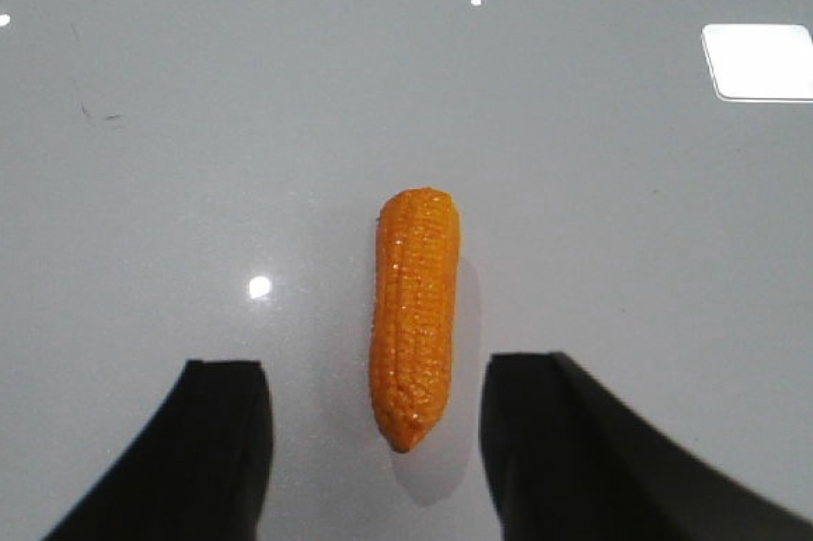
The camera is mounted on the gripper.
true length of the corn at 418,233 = 13.3cm
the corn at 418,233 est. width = 3.7cm
